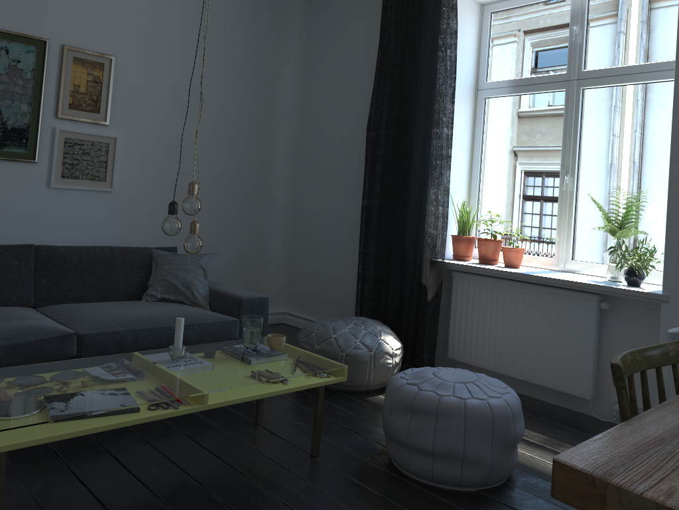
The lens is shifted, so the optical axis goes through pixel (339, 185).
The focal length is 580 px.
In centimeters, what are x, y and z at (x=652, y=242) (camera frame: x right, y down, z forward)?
(190, 34, 355)

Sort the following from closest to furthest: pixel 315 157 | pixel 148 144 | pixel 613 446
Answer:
pixel 613 446
pixel 148 144
pixel 315 157

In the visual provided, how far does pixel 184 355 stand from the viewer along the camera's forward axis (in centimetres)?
246

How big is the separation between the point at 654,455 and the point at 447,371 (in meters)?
1.70

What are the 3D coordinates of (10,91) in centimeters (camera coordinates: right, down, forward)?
(-210, -59, 372)

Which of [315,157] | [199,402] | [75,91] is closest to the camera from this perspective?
[199,402]

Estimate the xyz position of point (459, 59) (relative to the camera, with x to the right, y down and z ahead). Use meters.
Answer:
(0.90, -0.95, 4.40)

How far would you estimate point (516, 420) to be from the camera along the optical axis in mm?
2411

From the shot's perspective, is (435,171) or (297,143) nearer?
(435,171)

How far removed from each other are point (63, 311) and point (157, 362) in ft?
25.4

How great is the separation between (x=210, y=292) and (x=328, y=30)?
257 cm

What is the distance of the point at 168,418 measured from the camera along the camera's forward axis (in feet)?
9.32

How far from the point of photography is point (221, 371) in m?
10.5

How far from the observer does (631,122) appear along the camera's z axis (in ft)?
12.1

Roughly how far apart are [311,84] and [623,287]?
313cm

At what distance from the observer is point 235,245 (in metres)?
4.91

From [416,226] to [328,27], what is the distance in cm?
211

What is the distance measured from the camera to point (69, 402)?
9.59 m

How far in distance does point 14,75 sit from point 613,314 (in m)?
3.93

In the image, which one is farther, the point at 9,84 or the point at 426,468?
the point at 9,84

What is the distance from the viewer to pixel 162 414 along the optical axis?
196 cm

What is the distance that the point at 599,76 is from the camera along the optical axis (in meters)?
3.86
